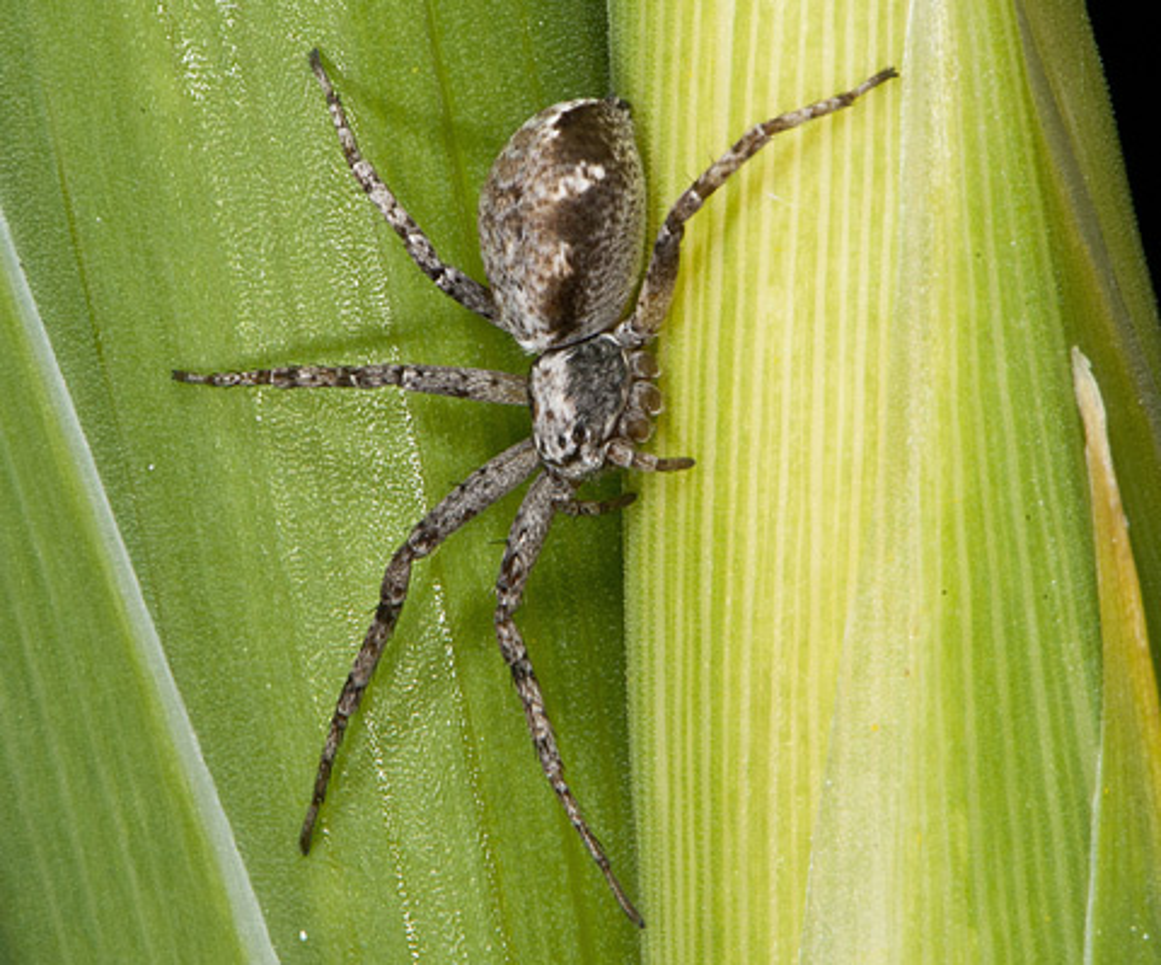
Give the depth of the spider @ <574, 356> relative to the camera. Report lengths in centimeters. It's roughly 4.9 cm from the lens.
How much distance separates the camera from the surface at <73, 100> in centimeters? It's roughly 4.2 cm from the lens.
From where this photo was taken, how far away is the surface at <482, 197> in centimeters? 4.4 cm.
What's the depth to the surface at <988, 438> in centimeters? About 3.5 cm.
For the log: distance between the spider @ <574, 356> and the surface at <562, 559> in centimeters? 0.7 cm
